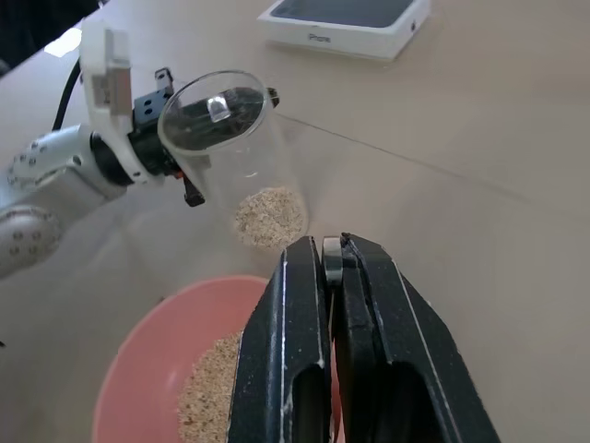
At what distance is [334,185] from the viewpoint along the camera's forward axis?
0.305 meters

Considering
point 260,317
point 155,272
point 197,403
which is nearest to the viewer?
point 260,317

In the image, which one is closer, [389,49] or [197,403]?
[197,403]

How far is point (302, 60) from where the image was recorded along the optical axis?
1.387ft

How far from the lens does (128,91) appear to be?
0.784 feet

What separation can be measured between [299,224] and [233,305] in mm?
82

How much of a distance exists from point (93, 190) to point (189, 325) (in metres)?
0.132

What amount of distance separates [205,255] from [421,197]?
0.580 ft

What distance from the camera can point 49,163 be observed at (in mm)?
263

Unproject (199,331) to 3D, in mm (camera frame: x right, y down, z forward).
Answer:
(-62, 76, 248)

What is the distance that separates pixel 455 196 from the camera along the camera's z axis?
0.273m

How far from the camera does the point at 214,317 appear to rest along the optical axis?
9.76 inches

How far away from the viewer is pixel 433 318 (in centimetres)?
6.5

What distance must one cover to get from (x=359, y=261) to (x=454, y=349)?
0.026 meters

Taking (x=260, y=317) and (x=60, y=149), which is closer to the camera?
(x=260, y=317)

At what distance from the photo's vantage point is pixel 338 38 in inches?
15.29

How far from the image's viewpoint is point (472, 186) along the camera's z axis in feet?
0.899

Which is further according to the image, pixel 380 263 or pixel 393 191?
pixel 393 191

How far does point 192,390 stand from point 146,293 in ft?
0.306

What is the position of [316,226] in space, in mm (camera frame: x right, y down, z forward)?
(20, 5, 284)

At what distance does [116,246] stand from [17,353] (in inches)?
4.39

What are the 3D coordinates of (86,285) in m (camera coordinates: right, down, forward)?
(-0.177, 0.056, 0.312)

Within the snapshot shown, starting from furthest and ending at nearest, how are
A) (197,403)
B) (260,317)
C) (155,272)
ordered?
(155,272) > (197,403) > (260,317)
